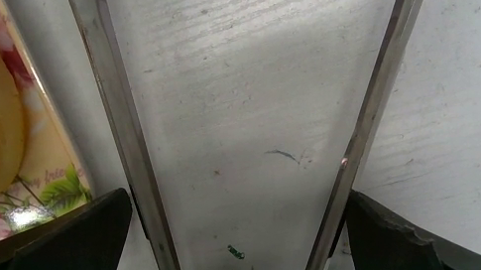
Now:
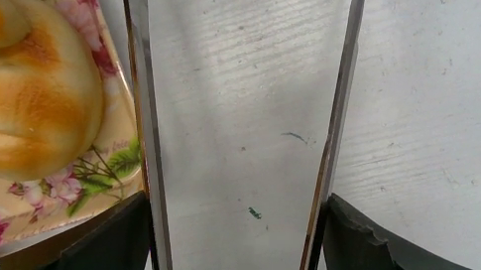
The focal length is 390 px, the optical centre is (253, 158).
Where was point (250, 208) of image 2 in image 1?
[230, 247]
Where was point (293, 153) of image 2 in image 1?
[281, 176]
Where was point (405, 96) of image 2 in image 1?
[428, 98]
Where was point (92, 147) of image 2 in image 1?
[18, 178]
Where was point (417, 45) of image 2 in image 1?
[445, 27]
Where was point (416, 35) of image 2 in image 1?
[444, 13]
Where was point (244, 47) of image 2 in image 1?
[210, 38]
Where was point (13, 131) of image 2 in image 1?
out of view
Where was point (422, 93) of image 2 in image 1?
[452, 93]
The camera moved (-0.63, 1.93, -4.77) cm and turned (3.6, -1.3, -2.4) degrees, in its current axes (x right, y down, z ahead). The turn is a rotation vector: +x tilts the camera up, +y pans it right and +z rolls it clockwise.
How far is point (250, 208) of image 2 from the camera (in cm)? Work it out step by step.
Match in image 1: (230, 247)
Lens distortion: small
Without the rotation = (230, 247) rotated by (-3.6, 1.3, 2.4) degrees = (234, 272)
Disparity in y = 272 - 208 = 64 px
Pixels from centre = 272 - 158 = 114 px
Depth = (focal length · move down - pixels from centre · move ahead) / disparity = (390 · 1.93 - 114 · (-4.77)) / 64 = (752.7 - (-543.78)) / 64 = 1296.48 / 64 = 20.3 cm
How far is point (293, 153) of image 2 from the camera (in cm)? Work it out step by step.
Match in image 1: (281, 176)
Lens distortion: small
Without the rotation = (281, 176) rotated by (-3.6, 1.3, 2.4) degrees = (289, 202)
Disparity in y = 202 - 153 = 49 px
Pixels from centre = 202 - 158 = 44 px
Depth = (focal length · move down - pixels from centre · move ahead) / disparity = (390 · 1.93 - 44 · (-4.77)) / 49 = (752.7 - (-209.88)) / 49 = 962.58 / 49 = 19.6 cm
